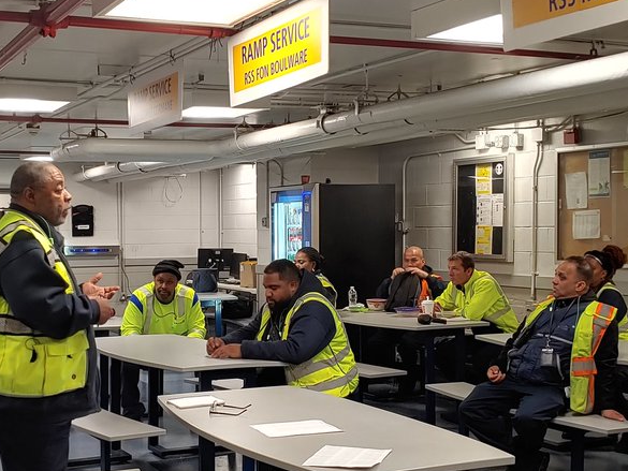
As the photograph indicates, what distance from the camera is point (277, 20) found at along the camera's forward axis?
439 centimetres

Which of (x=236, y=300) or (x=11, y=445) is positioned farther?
(x=236, y=300)

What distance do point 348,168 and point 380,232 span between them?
96 cm

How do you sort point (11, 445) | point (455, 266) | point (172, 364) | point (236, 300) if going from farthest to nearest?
point (236, 300) > point (455, 266) > point (172, 364) > point (11, 445)

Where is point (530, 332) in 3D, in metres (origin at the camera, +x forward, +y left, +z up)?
(5.51, -1.29, -0.58)

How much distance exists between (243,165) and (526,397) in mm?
8941

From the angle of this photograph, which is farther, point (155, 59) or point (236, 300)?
point (236, 300)

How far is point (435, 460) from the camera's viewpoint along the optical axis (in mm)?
2850

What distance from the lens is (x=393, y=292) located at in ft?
28.4

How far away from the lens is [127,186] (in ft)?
45.8

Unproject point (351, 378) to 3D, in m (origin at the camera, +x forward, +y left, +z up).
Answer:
(5.05, -0.21, -0.81)

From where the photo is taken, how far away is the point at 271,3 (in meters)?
3.77

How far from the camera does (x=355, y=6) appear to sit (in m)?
5.42

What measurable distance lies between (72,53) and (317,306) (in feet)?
9.17

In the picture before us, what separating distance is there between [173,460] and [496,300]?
317 cm

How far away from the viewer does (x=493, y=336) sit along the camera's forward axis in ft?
22.4

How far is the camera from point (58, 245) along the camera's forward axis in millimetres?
3228

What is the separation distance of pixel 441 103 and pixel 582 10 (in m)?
3.65

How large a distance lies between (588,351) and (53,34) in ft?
11.3

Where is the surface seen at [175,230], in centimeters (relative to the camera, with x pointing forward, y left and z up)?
(1431, 227, 9)

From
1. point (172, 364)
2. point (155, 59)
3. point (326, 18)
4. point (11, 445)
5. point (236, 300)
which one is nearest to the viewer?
point (11, 445)

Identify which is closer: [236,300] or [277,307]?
[277,307]

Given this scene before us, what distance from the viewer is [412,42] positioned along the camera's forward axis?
5.83 meters
